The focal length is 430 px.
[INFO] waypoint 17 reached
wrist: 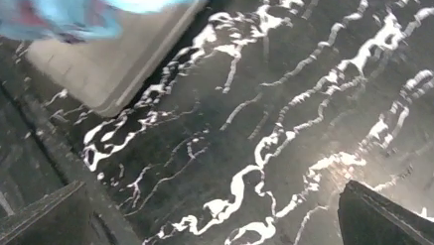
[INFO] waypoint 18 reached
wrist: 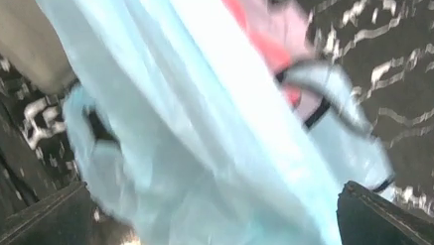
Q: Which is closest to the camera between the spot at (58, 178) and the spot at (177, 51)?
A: It looks like the spot at (177, 51) is nearer.
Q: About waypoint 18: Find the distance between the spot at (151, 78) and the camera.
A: Roughly 160 millimeters.
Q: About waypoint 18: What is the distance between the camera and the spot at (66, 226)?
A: 123 millimeters, roughly.
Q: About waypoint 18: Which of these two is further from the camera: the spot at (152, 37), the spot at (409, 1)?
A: The spot at (409, 1) lies farther out.
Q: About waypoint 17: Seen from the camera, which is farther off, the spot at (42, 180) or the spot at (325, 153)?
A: The spot at (42, 180) is farther.
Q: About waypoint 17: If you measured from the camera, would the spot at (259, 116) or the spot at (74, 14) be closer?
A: That's the spot at (74, 14).
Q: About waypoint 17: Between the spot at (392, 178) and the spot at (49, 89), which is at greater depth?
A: the spot at (49, 89)
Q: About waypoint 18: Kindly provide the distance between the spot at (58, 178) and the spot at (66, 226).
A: The distance is about 338 millimeters.
